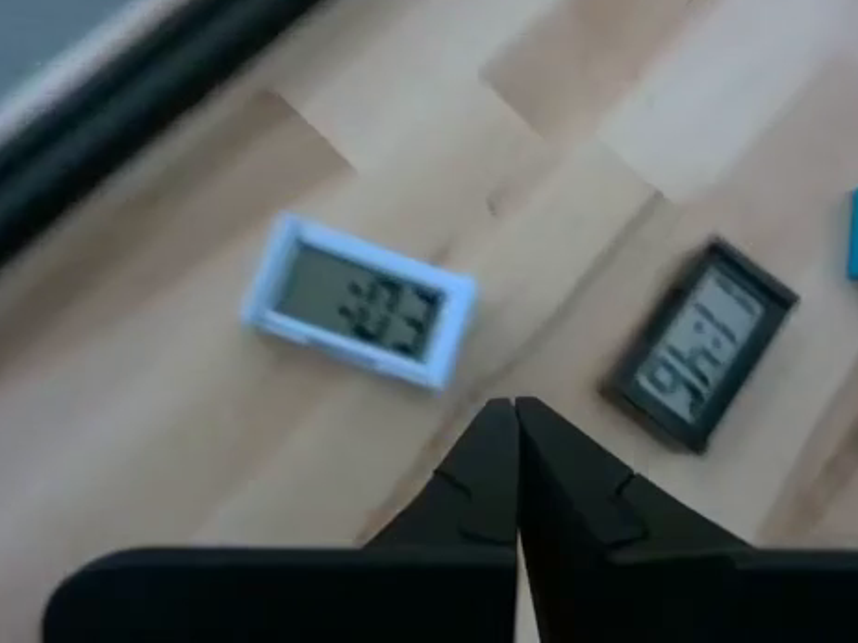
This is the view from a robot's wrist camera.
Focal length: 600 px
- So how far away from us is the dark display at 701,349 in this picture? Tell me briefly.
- Somewhere near 18.6cm.
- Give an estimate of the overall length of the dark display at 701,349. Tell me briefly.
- Probably 6.3cm.
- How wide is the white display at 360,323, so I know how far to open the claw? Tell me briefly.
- Probably around 3.3cm.
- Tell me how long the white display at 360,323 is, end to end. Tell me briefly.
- Somewhere around 6.1cm.
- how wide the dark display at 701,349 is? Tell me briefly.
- Approximately 3.5cm.
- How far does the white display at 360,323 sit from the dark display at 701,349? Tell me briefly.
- My estimate is 10.5cm.
